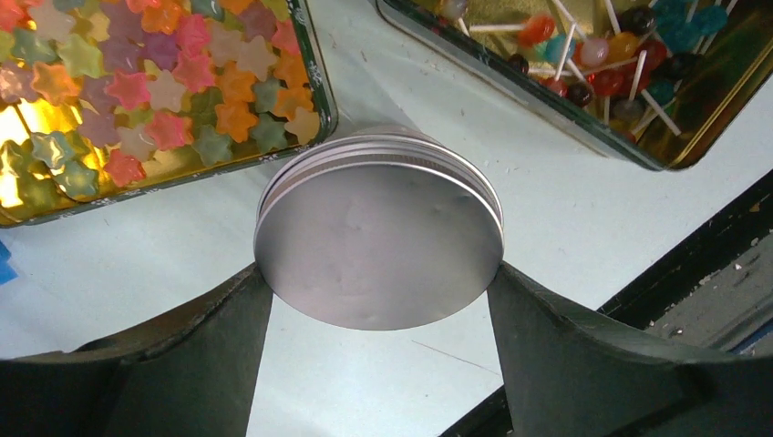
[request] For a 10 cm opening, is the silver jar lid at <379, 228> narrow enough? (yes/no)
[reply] yes
